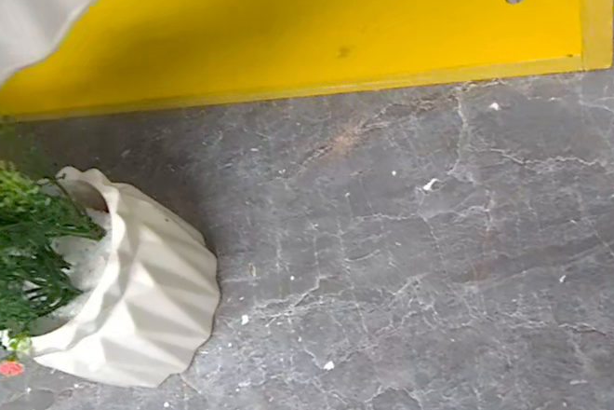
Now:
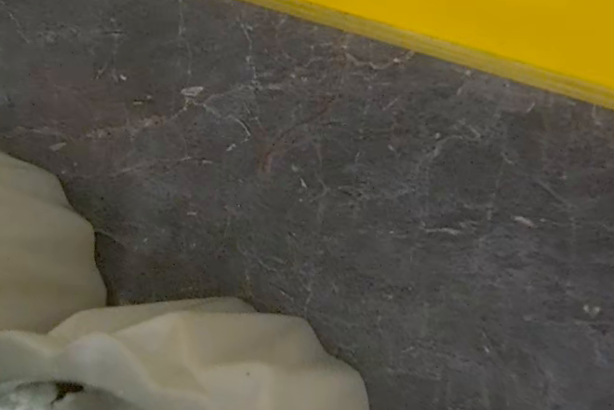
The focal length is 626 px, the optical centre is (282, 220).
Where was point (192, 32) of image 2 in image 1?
[124, 131]
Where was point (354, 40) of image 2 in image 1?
[186, 111]
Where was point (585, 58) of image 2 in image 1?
[259, 83]
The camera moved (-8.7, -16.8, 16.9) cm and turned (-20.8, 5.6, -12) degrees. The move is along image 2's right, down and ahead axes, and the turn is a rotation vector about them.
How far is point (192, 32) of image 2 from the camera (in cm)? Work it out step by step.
Match in image 1: (124, 131)
Lens distortion: small, but non-square pixels can throw off triangulation
Depth by eye ≈ 18.4 cm
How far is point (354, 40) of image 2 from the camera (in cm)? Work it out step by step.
Match in image 1: (186, 111)
Lens distortion: small, but non-square pixels can throw off triangulation
Depth by eye ≈ 16.9 cm
